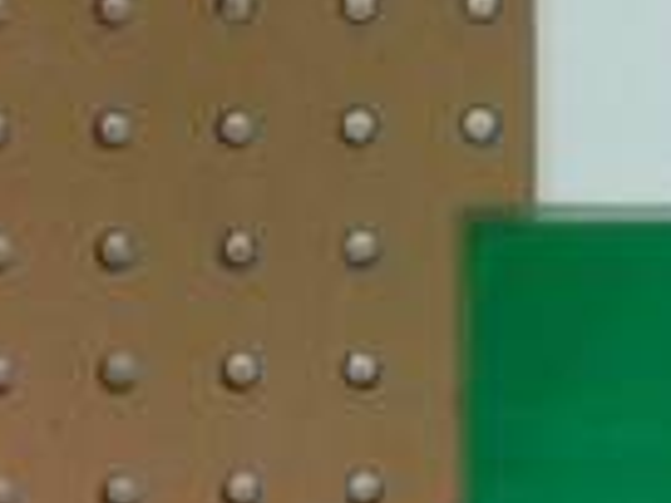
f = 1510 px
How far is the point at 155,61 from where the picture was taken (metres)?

Its depth is about 0.31 m.

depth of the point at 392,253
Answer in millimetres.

It's 315 mm away.

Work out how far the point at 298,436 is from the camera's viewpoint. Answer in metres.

I'd estimate 0.32 m.

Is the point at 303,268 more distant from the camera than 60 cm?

no

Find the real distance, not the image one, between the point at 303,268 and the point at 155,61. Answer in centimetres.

It comes to 5 cm.

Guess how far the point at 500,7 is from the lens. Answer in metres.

Close to 0.31 m.

